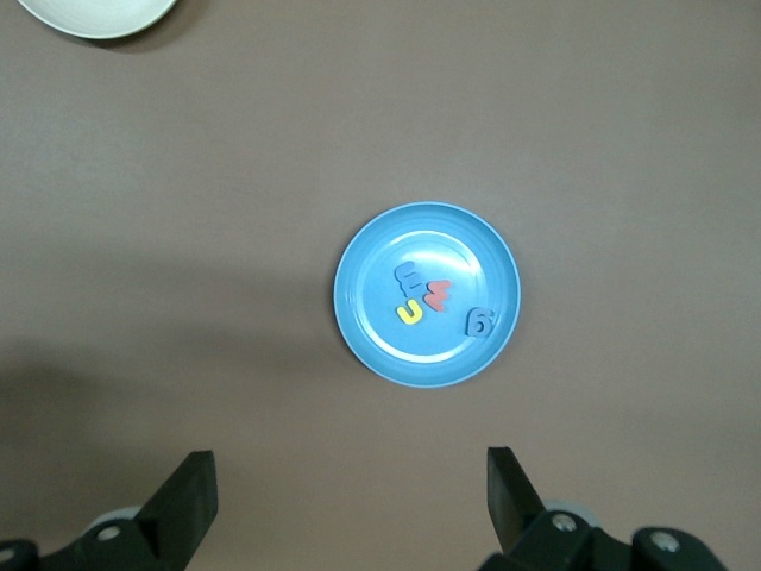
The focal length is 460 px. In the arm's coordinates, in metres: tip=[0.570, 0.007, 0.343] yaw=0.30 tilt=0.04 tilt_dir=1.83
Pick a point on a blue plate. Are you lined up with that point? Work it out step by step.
Blue plate: pixel (426, 294)
Going straight down, the gripper lands at: (369, 317)
Error right in the image ≈ 0.061 m
Error up in the image ≈ 0.025 m
Image right, in the arm's axes = (cos(yaw), sin(yaw)) = (cos(0.30), sin(0.30)) = (0.955, 0.296)
Image up, in the arm's axes = (-sin(yaw), cos(yaw)) = (-0.296, 0.955)
Move = error right × image right + error up × image up = 0.061 × (0.955, 0.296) + 0.025 × (-0.296, 0.955) = (0.051, 0.042) m
New position = tip + move = (0.570, 0.007) + (0.051, 0.042) = (0.621, 0.049) m
Length of the move = √(0.051² + 0.042²) = 0.066 m
Lined up (within 0.02 m)? 0.066 ≥ 0.02, so no
